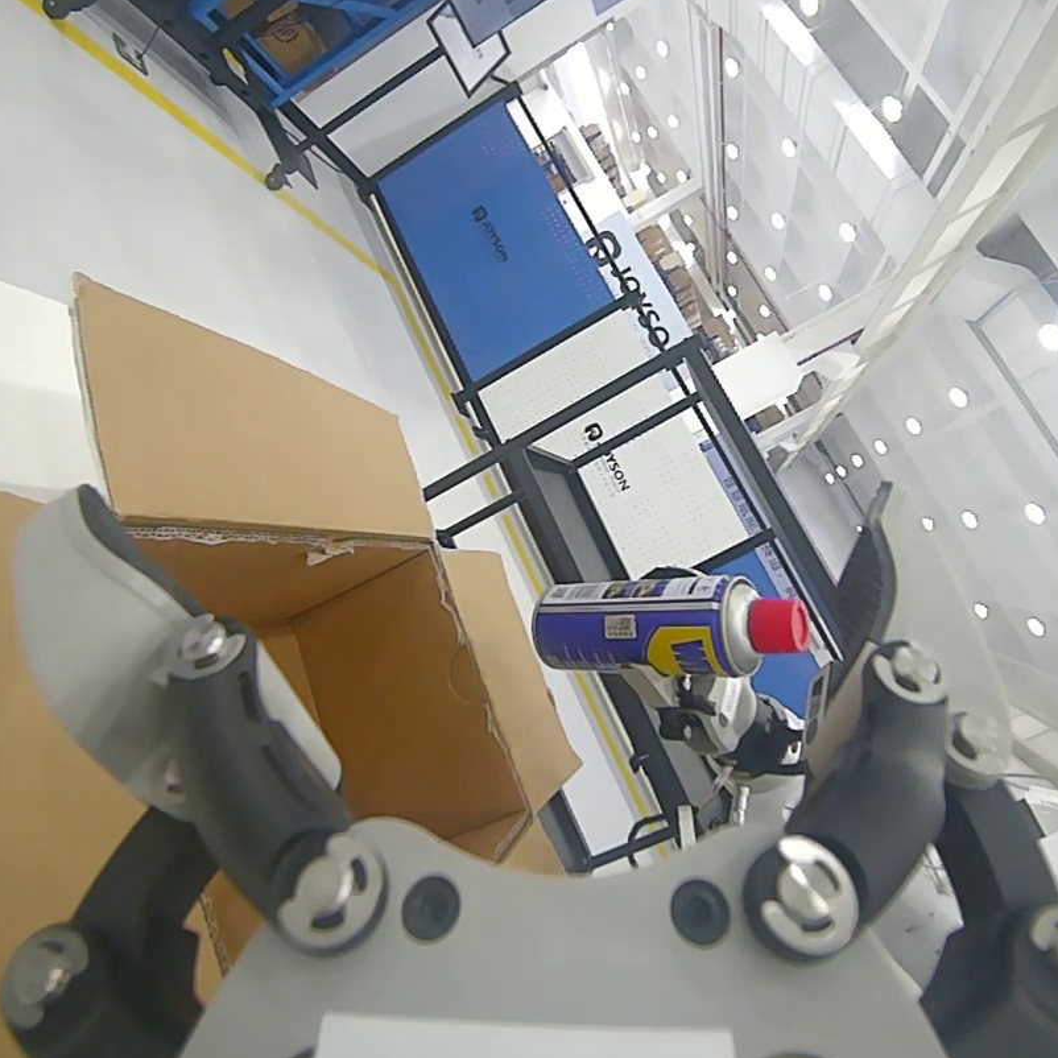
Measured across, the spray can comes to 63mm.
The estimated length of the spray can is 195mm.
